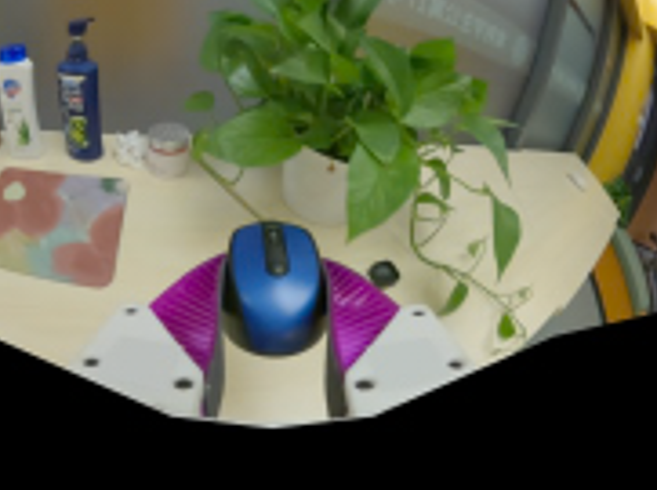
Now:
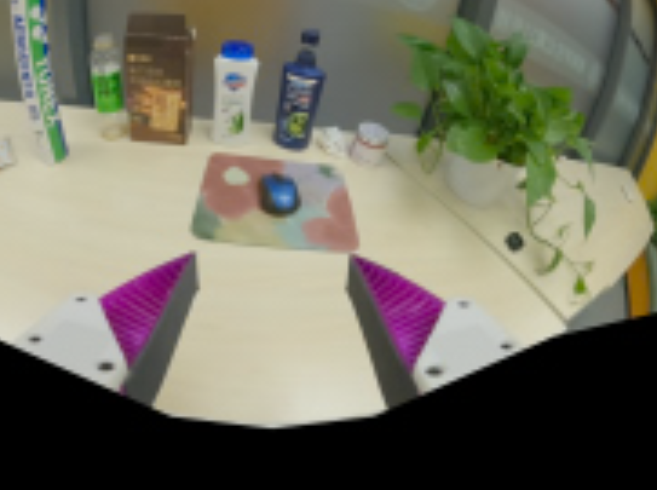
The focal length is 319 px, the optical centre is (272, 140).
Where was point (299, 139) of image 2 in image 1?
[85, 148]
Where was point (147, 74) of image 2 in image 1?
out of view
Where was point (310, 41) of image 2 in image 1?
[79, 31]
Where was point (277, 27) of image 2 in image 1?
hidden
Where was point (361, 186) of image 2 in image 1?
[146, 203]
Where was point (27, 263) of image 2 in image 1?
out of view
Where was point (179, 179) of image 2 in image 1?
out of view
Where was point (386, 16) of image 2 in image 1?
out of view
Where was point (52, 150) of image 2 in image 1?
out of view
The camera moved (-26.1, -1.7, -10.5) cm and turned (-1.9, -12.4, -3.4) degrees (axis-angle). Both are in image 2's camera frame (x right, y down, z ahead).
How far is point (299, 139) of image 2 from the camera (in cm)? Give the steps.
Same point in image 1: (85, 148)
Lens distortion: too large to triangulate
Estimated depth ≈ 63.2 cm
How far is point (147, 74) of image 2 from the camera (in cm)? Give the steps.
Same point in image 1: out of view, so can't triangulate
Estimated depth ≈ 52.5 cm
